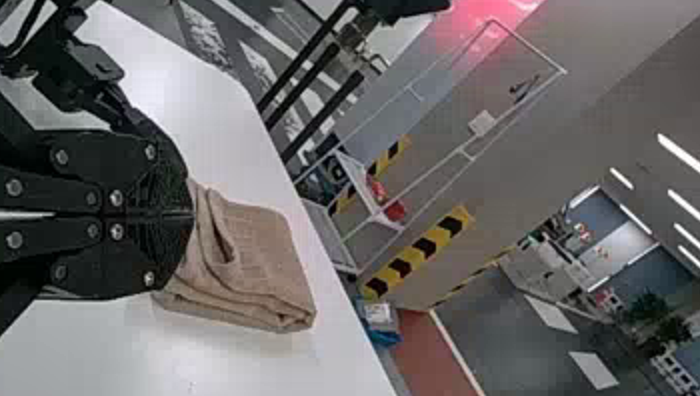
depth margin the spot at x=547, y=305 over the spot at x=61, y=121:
6.82 m.
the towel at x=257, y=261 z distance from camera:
0.51 m.
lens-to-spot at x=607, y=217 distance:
10.10 m.
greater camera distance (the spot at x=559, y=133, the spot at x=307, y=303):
The spot at x=559, y=133.
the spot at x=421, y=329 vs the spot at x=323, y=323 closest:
The spot at x=323, y=323.
